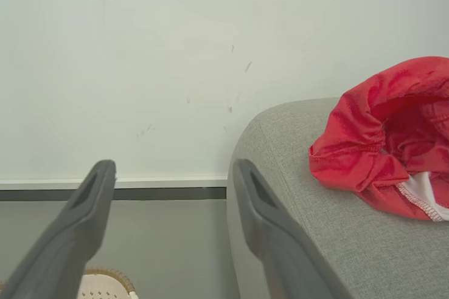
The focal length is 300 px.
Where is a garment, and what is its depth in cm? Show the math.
Location: (428, 143)
Opposite edges: (420, 219), (434, 56)
Apparent span = √((434 − 420)² + (219 − 56)²) = 164 px
True span ≈ 13.4 cm
Distance = focal length × true span ÷ apparent span = 300 × 13.4 ÷ 164 = 24.5 cm
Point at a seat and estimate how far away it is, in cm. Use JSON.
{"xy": [404, 259], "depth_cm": 22.1}
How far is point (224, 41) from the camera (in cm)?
55.4
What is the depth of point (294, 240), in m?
0.075
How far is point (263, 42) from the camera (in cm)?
55.1
